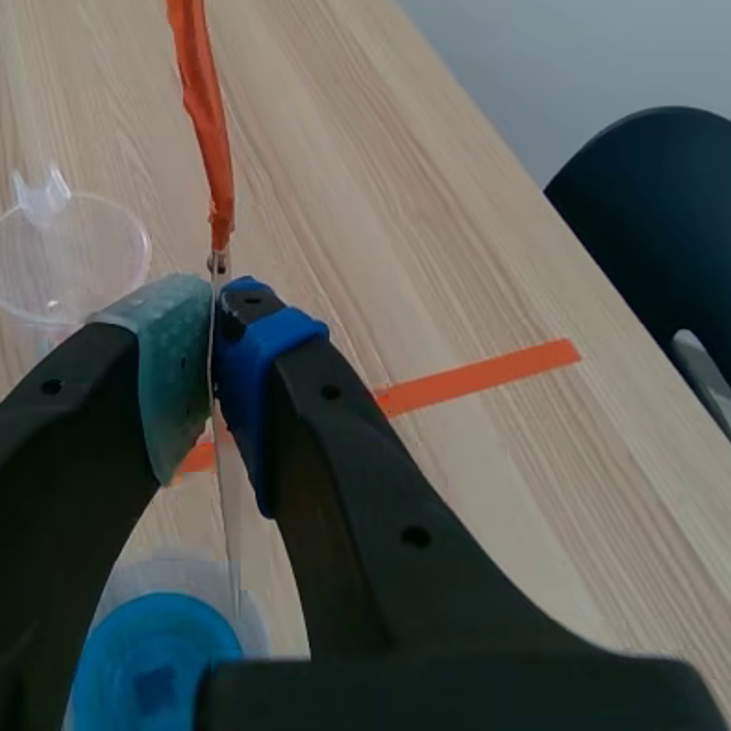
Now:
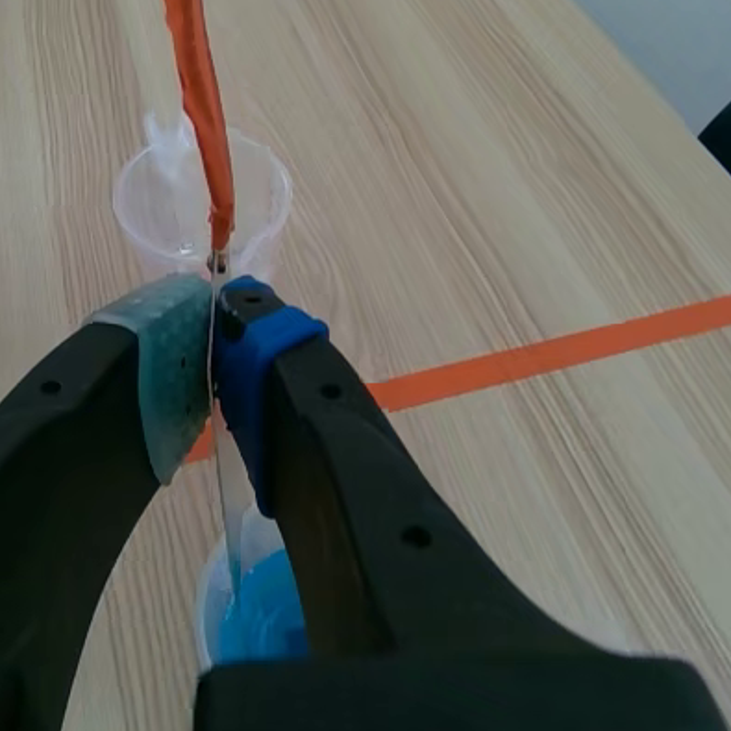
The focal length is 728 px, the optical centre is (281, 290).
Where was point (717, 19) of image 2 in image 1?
[580, 65]
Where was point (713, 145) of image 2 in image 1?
[554, 198]
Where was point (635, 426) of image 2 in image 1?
[470, 463]
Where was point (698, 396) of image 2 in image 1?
[527, 434]
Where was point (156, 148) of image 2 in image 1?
[24, 208]
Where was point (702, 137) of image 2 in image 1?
[546, 191]
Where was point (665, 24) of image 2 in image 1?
[535, 68]
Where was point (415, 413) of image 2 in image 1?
hidden
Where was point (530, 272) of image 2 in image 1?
[383, 319]
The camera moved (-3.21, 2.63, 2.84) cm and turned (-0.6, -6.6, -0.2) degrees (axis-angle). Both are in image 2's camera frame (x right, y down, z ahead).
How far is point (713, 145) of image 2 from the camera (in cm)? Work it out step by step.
Same point in image 1: (554, 198)
Lens distortion: small
With the camera's turn undone = (554, 198) rotated by (0.6, 6.6, 0.2) degrees = (655, 186)
Shift in x = 655 - 713 = -58 px
Pixels from centre = 655 - 281 = 374 px
Depth = (focal length * move right - pixels from centre * move ahead) / shift = (728 * (-3.21) - 374 * 2.84) / (-58) = (-2336.88 - 1062.16) / (-58) = -3399.04 / (-58) = 58.6 cm
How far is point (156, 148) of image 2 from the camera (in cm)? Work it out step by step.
Same point in image 1: (24, 208)
Lens distortion: small
With the camera's turn undone = (24, 208) rotated by (0.6, 6.6, 0.2) degrees = (115, 202)
Shift in y = 202 - 148 = 54 px
Pixels from centre = 202 - 290 = -88 px
Depth = (focal length * move down - pixels from centre * move ahead) / shift = (728 * 2.63 - (-88) * 2.84) / 54 = (1914.64 - (-249.92)) / 54 = 2164.56 / 54 = 40.1 cm
